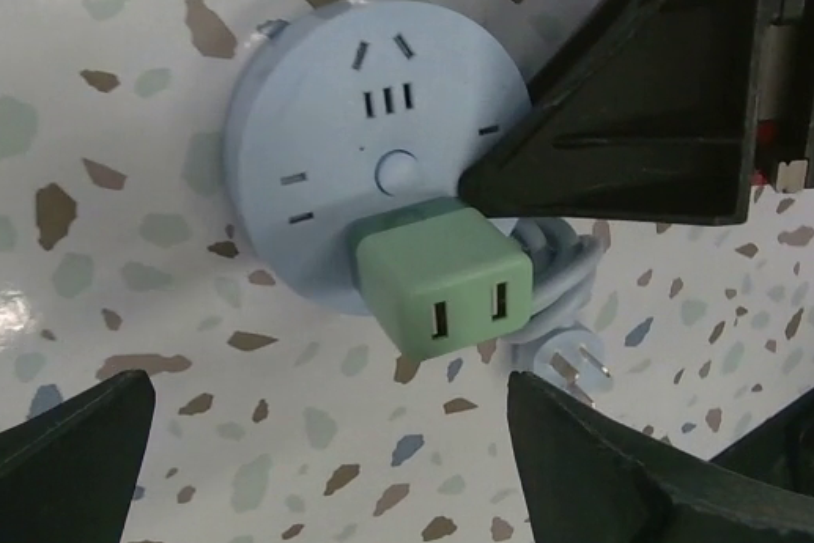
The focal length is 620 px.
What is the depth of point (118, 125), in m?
0.186
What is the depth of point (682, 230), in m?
0.299
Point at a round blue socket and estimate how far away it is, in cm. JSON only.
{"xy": [320, 136], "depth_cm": 17.8}
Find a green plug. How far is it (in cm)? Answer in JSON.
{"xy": [446, 285], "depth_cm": 15.9}
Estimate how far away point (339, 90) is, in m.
0.175
